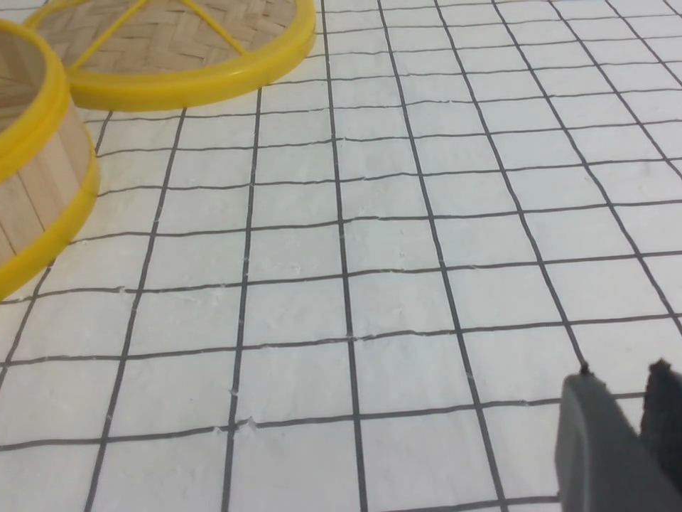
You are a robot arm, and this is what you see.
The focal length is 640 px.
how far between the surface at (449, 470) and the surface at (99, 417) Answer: 137 millimetres.
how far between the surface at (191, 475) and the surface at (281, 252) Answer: 123 millimetres.
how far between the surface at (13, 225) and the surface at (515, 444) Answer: 238 millimetres.
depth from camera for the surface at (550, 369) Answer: 259 millimetres.
